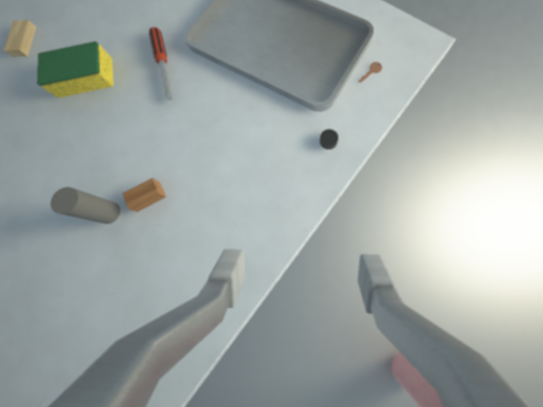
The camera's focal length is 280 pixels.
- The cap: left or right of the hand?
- Right.
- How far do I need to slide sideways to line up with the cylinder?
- Left: 10 in.
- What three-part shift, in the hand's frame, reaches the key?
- Right: 4 in, up: 5 in, forward: 15 in.
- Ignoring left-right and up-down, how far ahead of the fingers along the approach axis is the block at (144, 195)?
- 10 in.
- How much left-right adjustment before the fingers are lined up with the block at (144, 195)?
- Left: 9 in.
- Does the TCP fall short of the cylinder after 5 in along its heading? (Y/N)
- Y.
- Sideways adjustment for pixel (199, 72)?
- Left: 7 in.
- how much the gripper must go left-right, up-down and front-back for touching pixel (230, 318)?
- Left: 4 in, down: 8 in, forward: 7 in.
